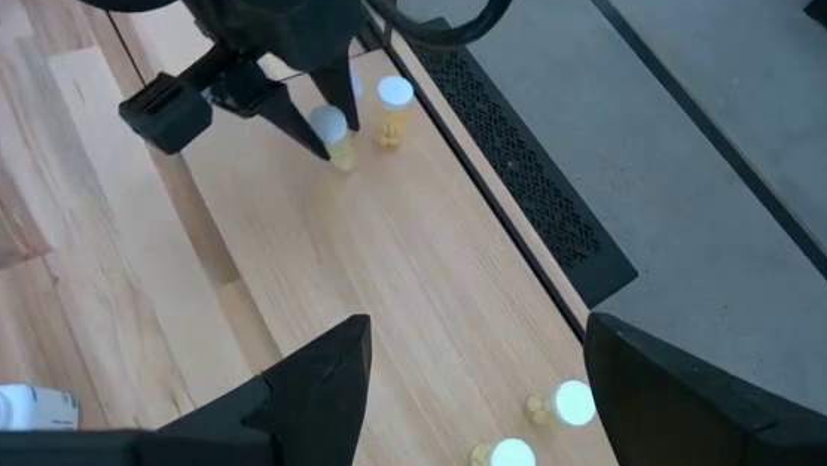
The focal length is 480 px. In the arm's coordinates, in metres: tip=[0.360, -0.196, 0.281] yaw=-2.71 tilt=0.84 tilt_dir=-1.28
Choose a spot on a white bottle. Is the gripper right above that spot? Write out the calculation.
White bottle: pixel (15, 407)
Going straight down, the gripper lands at: (392, 440)
Offset right in the picture ≈ -0.219 m
Offset up in the picture ≈ 0.010 m
Picture right, in the arm's axes = (cos(yaw), sin(yaw)) = (cos(-2.71), sin(-2.71)) = (-0.908, -0.418)
Picture up, in the arm's axes = (-sin(yaw), cos(yaw)) = (0.418, -0.908)
Move = offset right * picture right + offset up * picture up = -0.219 * (-0.908, -0.418) + 0.010 * (0.418, -0.908) = (0.203, 0.082) m
Goal = tip + move = (0.360, -0.196) + (0.203, 0.082) = (0.563, -0.114) m
Length of the move = sqrt(0.203^2 + 0.082^2) = 0.219 m
Lined up (within 0.02 m)? 0.219 >= 0.02, so no
